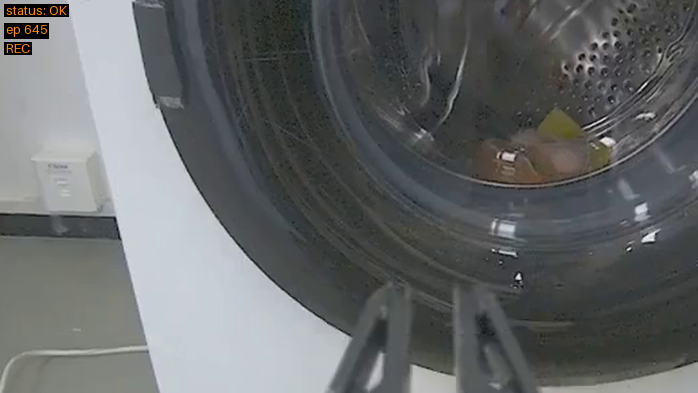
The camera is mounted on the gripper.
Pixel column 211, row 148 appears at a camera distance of 43.6 centimeters.
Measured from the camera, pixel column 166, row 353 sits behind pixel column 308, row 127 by 11.7 centimeters.
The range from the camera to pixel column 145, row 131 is 47.0 centimeters.
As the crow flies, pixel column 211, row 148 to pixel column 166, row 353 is 21.3 centimeters.
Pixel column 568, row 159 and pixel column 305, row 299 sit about 21.8 centimeters from each other.
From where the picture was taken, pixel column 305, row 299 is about 47.2 centimeters away.
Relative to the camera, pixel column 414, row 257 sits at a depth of 45.6 centimeters.
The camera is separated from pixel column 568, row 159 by 47.6 centimeters.
